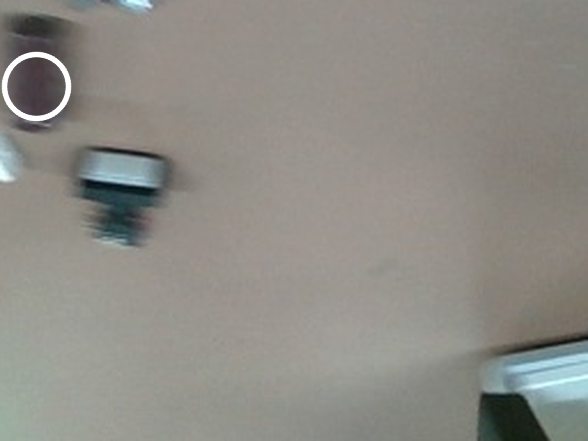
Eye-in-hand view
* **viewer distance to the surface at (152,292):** 0.60 meters
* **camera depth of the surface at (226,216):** 0.57 meters
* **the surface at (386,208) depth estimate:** 0.57 meters
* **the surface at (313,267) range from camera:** 0.59 meters
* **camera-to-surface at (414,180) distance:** 0.55 meters
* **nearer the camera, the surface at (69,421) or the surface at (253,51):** The surface at (253,51)
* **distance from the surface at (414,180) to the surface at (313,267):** 0.09 meters
